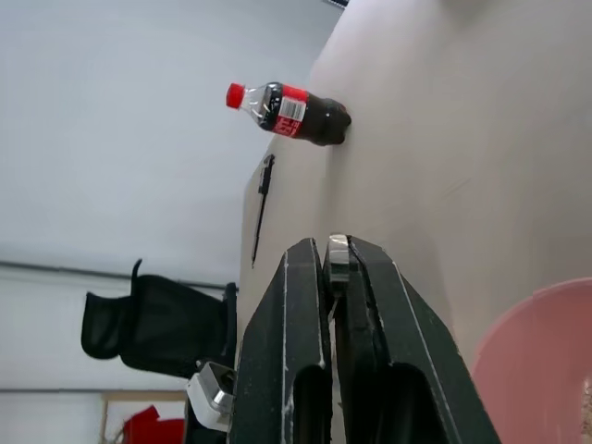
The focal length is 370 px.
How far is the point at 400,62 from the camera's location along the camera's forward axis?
1.239ft

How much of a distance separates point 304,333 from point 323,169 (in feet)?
1.512

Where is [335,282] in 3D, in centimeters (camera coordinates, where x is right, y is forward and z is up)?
(0.8, 7.1, -1.2)

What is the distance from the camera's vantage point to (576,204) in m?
0.194

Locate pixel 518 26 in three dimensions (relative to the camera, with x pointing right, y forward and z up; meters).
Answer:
(0.156, 0.250, 0.135)

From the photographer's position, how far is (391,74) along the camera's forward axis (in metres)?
0.390

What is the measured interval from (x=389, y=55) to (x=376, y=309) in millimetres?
399

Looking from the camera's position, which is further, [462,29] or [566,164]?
[462,29]

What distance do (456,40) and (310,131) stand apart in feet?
0.621

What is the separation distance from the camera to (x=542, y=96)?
224 millimetres

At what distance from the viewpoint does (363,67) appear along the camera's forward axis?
453 mm

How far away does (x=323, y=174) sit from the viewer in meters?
0.508

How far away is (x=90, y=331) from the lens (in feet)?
3.641

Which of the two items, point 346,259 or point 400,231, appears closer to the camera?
point 346,259

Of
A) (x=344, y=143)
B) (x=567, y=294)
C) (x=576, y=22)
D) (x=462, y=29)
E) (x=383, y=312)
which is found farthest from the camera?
(x=344, y=143)

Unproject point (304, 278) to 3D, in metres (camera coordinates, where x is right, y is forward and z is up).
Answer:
(0.003, 0.074, -0.012)

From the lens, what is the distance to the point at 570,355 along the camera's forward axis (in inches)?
6.81

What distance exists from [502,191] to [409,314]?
8.31 inches

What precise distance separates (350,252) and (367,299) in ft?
0.050

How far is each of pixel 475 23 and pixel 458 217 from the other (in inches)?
6.19

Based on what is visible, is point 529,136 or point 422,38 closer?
point 529,136

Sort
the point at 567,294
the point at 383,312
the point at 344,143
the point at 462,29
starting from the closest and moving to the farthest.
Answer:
1. the point at 383,312
2. the point at 567,294
3. the point at 462,29
4. the point at 344,143

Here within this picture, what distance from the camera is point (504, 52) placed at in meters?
0.257
